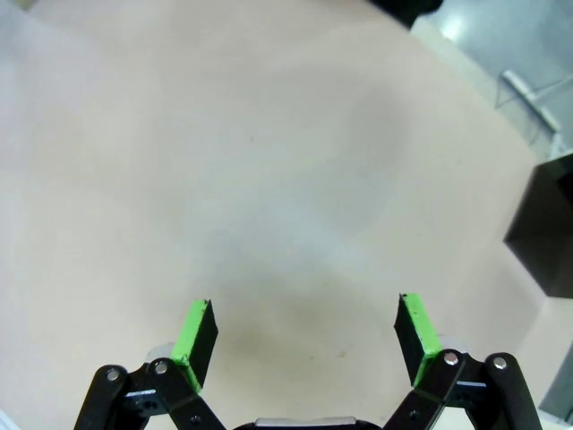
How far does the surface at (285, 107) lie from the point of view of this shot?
27 cm.
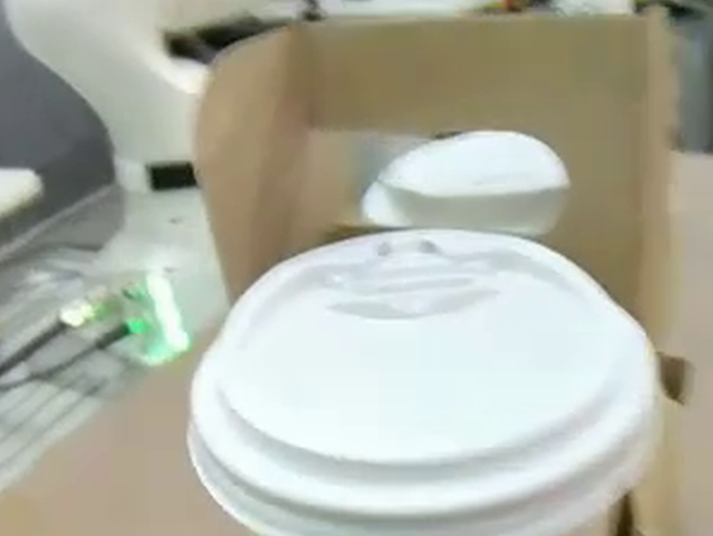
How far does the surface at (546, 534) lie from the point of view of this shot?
14 cm.
